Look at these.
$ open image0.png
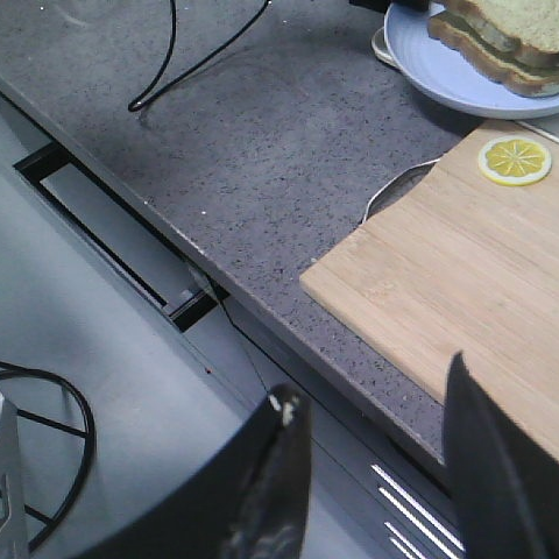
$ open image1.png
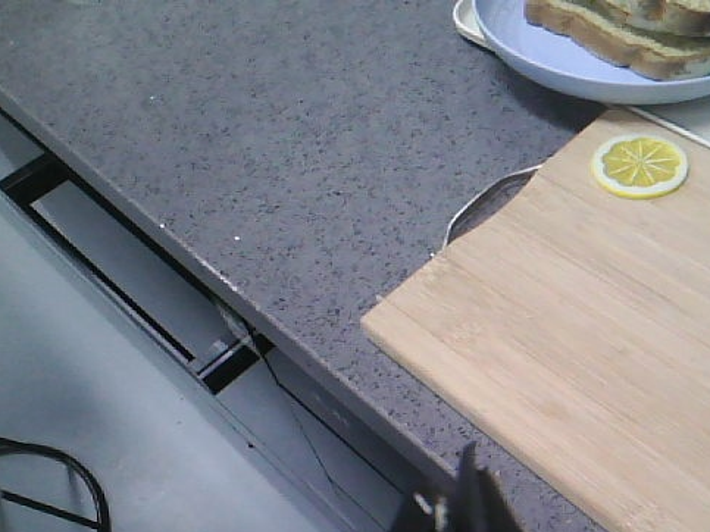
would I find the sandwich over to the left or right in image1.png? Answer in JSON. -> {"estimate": "right"}
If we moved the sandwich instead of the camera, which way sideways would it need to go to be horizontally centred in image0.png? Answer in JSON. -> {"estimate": "left"}
